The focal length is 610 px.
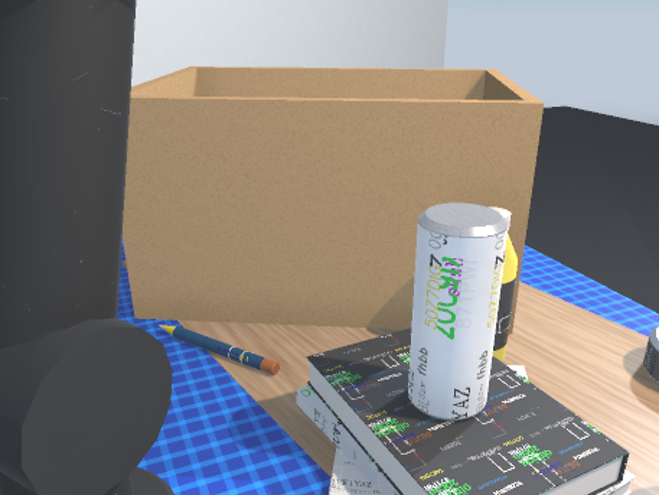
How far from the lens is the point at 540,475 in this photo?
0.346 m

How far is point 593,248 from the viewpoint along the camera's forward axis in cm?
274.1

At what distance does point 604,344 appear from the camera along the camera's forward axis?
57.2 centimetres

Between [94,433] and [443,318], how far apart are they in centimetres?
20.1

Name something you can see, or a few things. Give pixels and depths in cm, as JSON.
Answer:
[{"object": "marker", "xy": [224, 349], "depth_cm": 54.8}, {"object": "book", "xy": [469, 458], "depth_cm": 36.0}, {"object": "can", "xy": [454, 308], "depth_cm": 35.8}]

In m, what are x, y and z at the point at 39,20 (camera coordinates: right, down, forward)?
(-0.111, -0.086, 0.238)

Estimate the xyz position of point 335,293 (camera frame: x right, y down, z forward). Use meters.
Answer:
(0.006, 0.045, 0.592)

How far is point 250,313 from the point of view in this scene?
24.00 inches

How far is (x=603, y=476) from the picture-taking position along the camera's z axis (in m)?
0.364

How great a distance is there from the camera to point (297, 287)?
1.948 ft

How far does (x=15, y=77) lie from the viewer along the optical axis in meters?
0.241

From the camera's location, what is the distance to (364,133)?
1.744 ft

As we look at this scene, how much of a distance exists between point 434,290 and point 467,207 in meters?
0.058
